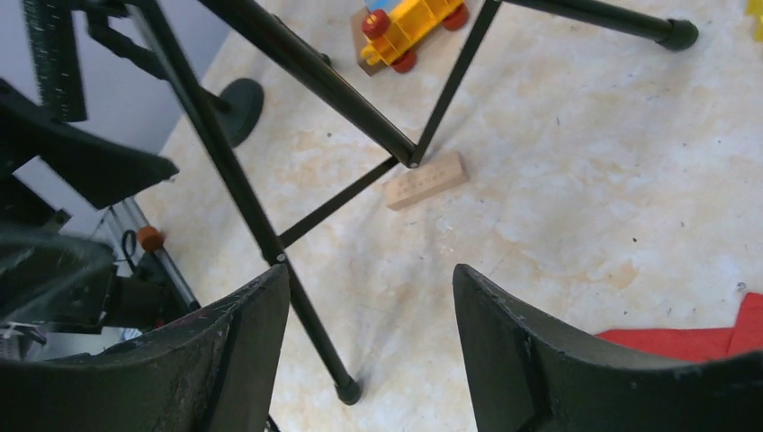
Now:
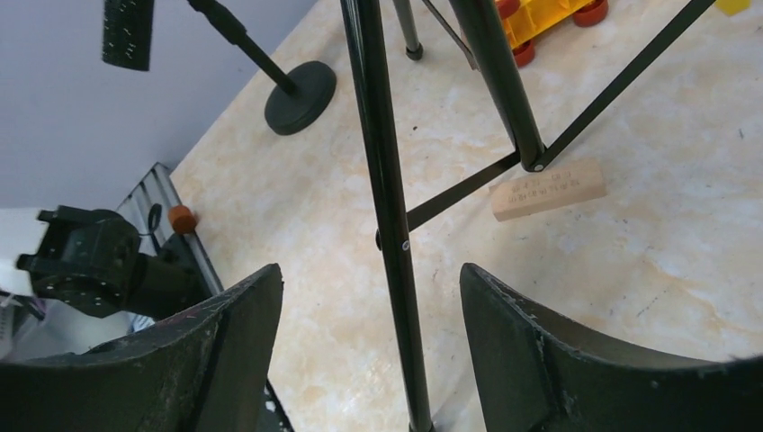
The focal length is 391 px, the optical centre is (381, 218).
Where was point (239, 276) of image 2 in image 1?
[205, 282]
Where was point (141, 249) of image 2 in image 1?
[119, 273]
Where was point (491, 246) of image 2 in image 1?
[390, 232]
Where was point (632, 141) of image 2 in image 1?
[487, 133]
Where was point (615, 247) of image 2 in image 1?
[475, 223]
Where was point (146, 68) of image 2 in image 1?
[84, 118]
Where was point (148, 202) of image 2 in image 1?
[120, 226]
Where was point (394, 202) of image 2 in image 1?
[263, 231]
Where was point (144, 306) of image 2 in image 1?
[127, 320]
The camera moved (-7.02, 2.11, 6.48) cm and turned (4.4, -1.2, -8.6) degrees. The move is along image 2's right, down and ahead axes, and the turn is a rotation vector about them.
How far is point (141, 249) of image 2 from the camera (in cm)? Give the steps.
In image 1: (119, 273)
Lens distortion: small
Corrected for the turn = (119, 273) rotated by (-4.4, 1.2, 8.6) degrees = (121, 264)
Parallax in x = 121 − 141 = -20 px
Pixels from centre = 121 − 381 = -260 px
Depth = (focal length × move right − pixels from centre × move ahead) / parallax = (391 × (-7.02) − (-260) × 6.48) / (-20) = (-2744.82 − (-1684.8)) / (-20) = -1060.02 / (-20) = 53.0 cm
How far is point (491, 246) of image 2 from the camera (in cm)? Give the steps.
In image 1: (390, 232)
Lens distortion: small
Corrected for the turn = (390, 232) rotated by (-4.4, 1.2, 8.6) degrees = (394, 264)
Parallax in x = 394 − 491 = -97 px
Pixels from centre = 394 − 381 = 13 px
Depth = (focal length × move right − pixels from centre × move ahead) / parallax = (391 × (-7.02) − 13 × 6.48) / (-97) = (-2744.82 − 84.24) / (-97) = -2829.06 / (-97) = 29.2 cm
